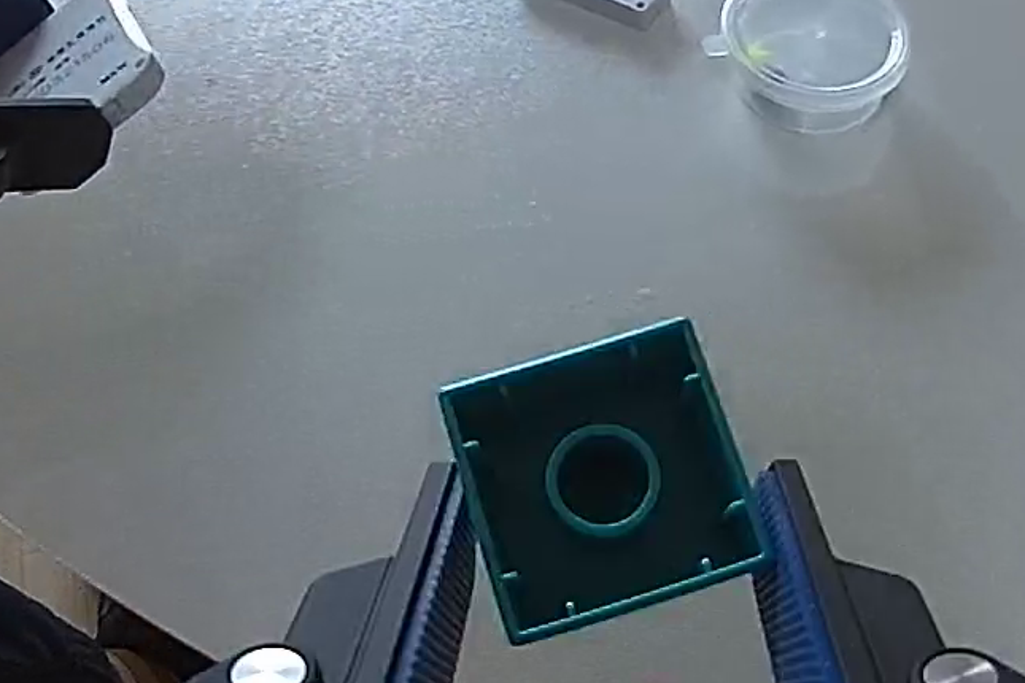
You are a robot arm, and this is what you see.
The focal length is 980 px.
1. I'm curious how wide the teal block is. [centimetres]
3
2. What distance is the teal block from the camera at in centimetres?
11
